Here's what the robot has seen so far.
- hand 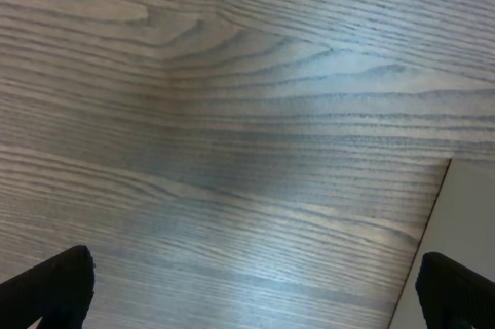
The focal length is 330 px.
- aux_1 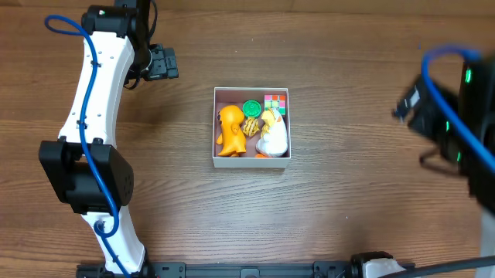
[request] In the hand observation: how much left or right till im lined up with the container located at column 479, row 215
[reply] Right by 14.2 cm
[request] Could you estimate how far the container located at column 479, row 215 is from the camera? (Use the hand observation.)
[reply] 21.2 cm
